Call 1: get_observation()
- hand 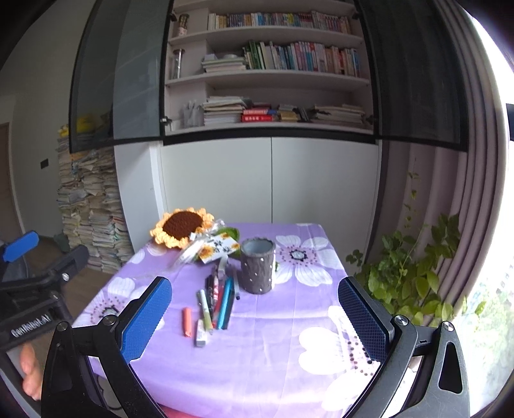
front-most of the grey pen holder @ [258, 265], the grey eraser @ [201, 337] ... grey eraser
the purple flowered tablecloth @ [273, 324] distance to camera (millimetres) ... 308
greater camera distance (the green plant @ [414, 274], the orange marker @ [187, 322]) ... green plant
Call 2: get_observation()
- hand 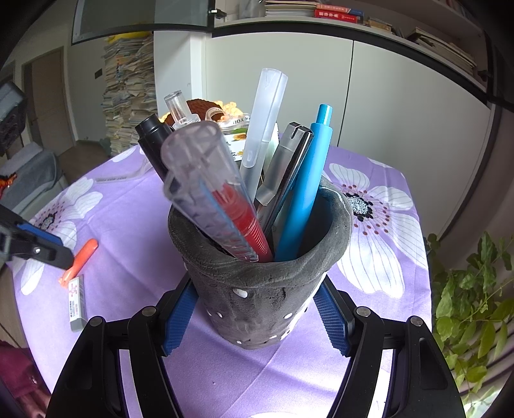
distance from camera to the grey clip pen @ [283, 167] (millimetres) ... 77
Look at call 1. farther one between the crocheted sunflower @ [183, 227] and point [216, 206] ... point [216, 206]
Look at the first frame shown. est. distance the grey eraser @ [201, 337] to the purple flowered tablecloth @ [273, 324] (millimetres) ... 123
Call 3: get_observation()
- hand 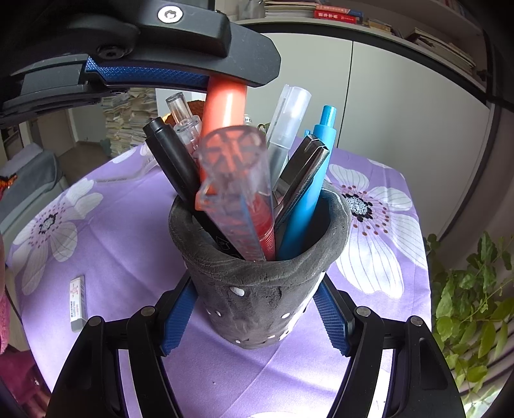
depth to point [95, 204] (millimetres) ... 225
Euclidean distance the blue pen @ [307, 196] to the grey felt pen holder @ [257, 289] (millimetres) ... 44
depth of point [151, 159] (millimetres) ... 257
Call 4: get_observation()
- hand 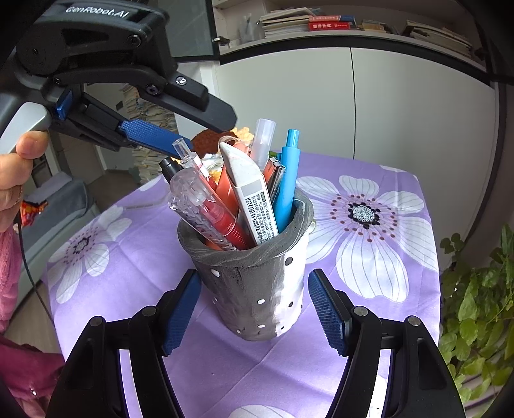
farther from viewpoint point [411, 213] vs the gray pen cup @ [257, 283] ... point [411, 213]
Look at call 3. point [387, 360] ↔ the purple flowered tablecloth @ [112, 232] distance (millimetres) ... 300
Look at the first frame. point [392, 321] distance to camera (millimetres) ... 63
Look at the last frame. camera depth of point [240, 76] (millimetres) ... 597
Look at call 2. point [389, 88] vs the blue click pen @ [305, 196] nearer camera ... blue click pen @ [305, 196]
